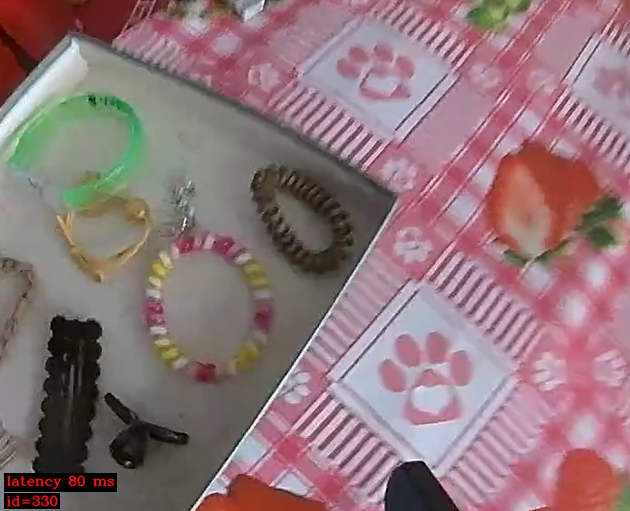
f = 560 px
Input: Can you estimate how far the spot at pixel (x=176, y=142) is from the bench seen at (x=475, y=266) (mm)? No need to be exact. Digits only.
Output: 174
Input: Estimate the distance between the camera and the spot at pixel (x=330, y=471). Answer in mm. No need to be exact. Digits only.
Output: 251
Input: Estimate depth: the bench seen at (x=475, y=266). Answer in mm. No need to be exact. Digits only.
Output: 286
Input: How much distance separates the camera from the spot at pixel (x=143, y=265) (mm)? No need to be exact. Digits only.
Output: 274
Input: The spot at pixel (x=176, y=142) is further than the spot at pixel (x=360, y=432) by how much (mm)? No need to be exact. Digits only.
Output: 40
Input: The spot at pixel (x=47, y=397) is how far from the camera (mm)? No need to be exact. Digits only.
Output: 245
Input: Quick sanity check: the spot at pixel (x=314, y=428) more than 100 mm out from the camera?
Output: Yes.
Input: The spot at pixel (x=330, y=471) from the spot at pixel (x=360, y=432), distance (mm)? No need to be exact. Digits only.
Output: 24
